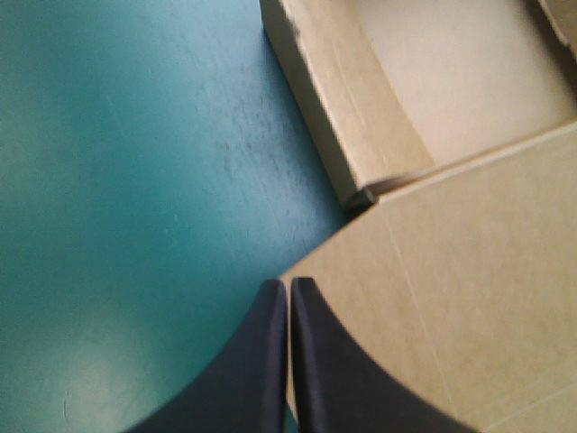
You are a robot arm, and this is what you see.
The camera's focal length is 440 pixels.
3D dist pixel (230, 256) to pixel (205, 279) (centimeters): 2.6
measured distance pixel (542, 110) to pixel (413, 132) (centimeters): 11.3
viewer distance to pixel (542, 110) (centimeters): 38.4
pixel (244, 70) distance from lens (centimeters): 38.8
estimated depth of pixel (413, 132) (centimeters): 37.7
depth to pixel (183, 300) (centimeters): 34.8
